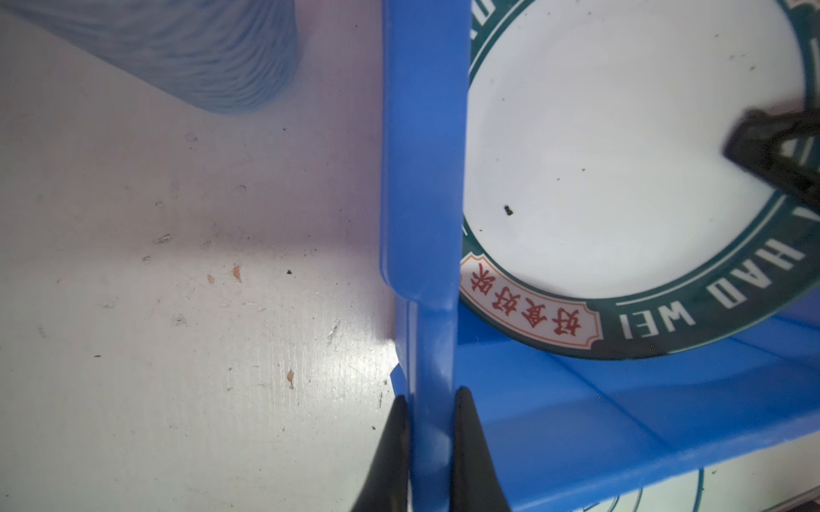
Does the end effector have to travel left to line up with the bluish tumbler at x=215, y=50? yes
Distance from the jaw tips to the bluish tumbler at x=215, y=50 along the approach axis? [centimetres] 3
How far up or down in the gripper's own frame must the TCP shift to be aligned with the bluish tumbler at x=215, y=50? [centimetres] 10 up
